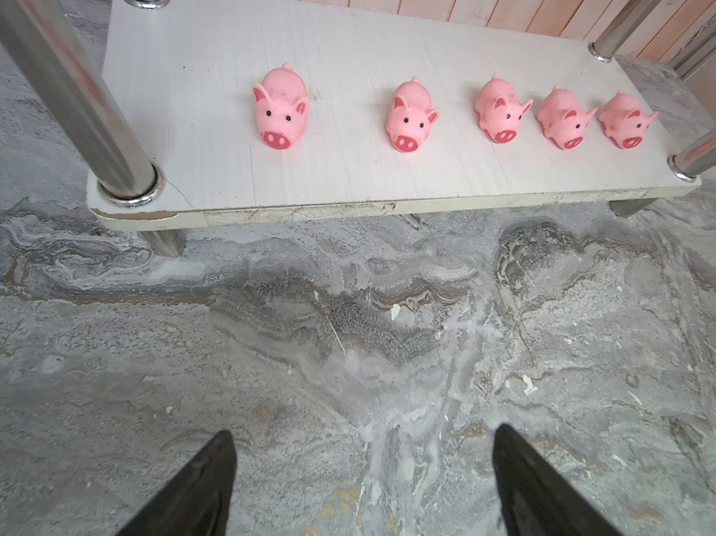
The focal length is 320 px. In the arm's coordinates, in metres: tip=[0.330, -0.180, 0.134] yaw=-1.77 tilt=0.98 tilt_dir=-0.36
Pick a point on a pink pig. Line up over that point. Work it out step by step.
Pink pig: at (283, 103)
Where the gripper would land: (320, 442)
Gap right in the image ≈ -0.042 m
Gap up in the image ≈ 0.163 m
Image right, in the arm's axes = (cos(yaw), sin(yaw)) = (cos(-1.77), sin(-1.77)) = (-0.198, -0.980)
Image up, in the arm's axes = (-sin(yaw), cos(yaw)) = (0.980, -0.198)
Move = gap right × image right + gap up × image up = -0.042 × (-0.198, -0.980) + 0.163 × (0.980, -0.198) = (0.168, 0.009) m
Goal = tip + move = (0.330, -0.180) + (0.168, 0.009) = (0.498, -0.171) m
Length of the move = √(0.168² + 0.009²) = 0.168 m
Lined up to begin with (within 0.02 m)? 0.168 ≥ 0.02, so no
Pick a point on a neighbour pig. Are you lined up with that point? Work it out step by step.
Neighbour pig: at (625, 122)
Where the gripper would land: (320, 442)
Gap right in the image ≈ 0.244 m
Gap up in the image ≈ 0.232 m
Image right, in the arm's axes = (cos(yaw), sin(yaw)) = (cos(-1.77), sin(-1.77)) = (-0.198, -0.980)
Image up, in the arm's axes = (-sin(yaw), cos(yaw)) = (0.980, -0.198)
Move = gap right × image right + gap up × image up = 0.244 × (-0.198, -0.980) + 0.232 × (0.980, -0.198) = (0.179, -0.285) m
Goal = tip + move = (0.330, -0.180) + (0.179, -0.285) = (0.509, -0.465) m
Length of the move = √(0.179² + (-0.285)²) = 0.337 m
Lined up (within 0.02 m)? 0.337 ≥ 0.02, so no
